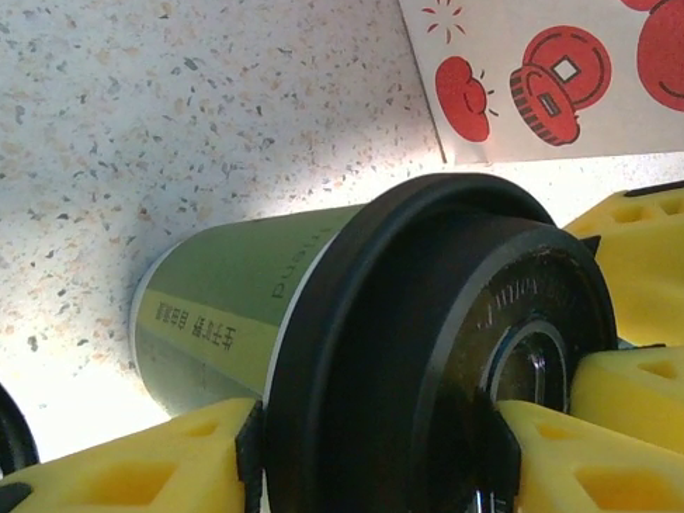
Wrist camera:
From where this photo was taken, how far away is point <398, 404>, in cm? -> approximately 8 centimetres
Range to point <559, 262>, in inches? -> approximately 4 inches
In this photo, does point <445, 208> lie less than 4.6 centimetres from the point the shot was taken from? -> no
